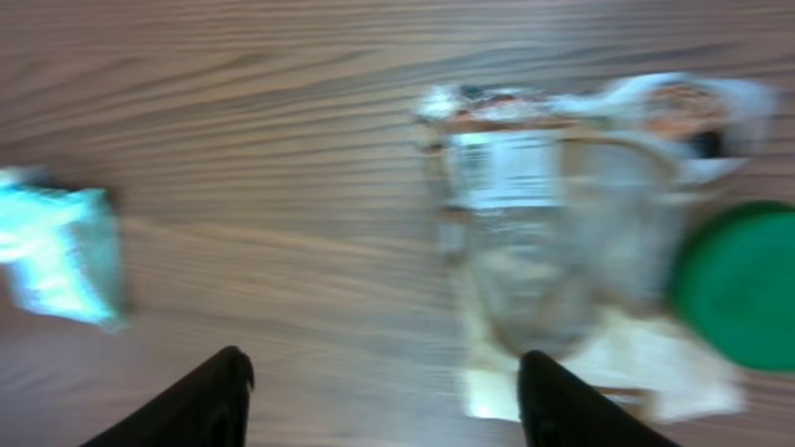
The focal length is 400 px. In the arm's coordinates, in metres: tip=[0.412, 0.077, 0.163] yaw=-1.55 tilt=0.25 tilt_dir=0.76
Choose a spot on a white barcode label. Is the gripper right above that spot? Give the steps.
White barcode label: at (503, 162)
Going straight down, the gripper lands at: (440, 212)
Error right in the picture ≈ 0.033 m
Error up in the picture ≈ 0.037 m
Picture right, in the arm's axes = (cos(yaw), sin(yaw)) = (cos(-1.55), sin(-1.55)) = (0.021, -1.000)
Picture up, in the arm's axes = (-sin(yaw), cos(yaw)) = (1.000, 0.021)
Move = error right × picture right + error up × picture up = 0.033 × (0.021, -1.000) + 0.037 × (1.000, 0.021) = (0.038, -0.032) m
Goal = tip + move = (0.412, 0.077) + (0.038, -0.032) = (0.450, 0.045) m
Length of the move = √(0.038² + (-0.032)²) = 0.050 m
Lined up (within 0.02 m)? 0.050 ≥ 0.02, so no
